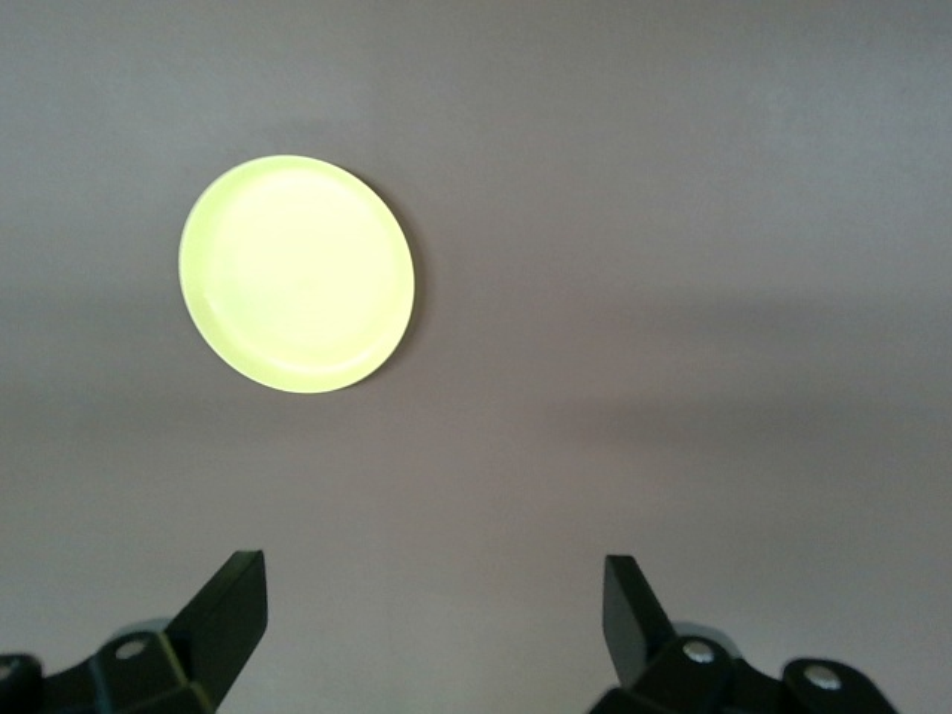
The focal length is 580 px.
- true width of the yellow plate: 188 millimetres
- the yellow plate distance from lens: 463 millimetres
